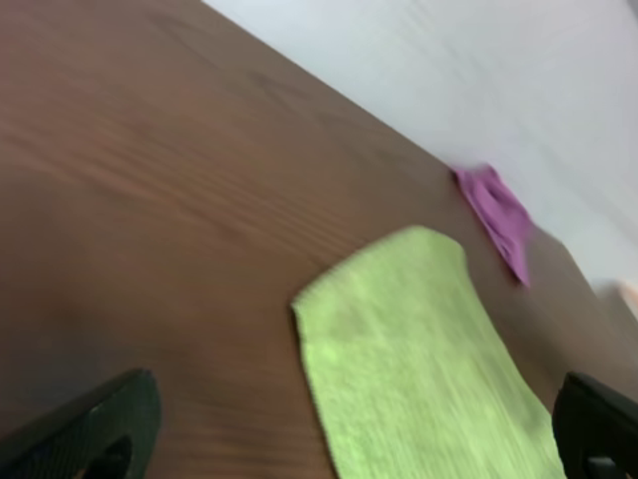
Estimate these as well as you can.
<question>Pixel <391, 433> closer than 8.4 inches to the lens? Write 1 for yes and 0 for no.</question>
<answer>0</answer>
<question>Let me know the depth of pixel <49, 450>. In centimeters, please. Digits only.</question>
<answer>6.7</answer>
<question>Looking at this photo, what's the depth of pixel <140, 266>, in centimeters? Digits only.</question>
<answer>26.0</answer>
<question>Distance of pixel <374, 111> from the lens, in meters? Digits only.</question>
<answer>0.694</answer>
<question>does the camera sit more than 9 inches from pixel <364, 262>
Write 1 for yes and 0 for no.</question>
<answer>1</answer>
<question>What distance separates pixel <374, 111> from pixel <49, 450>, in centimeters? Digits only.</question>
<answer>68.4</answer>
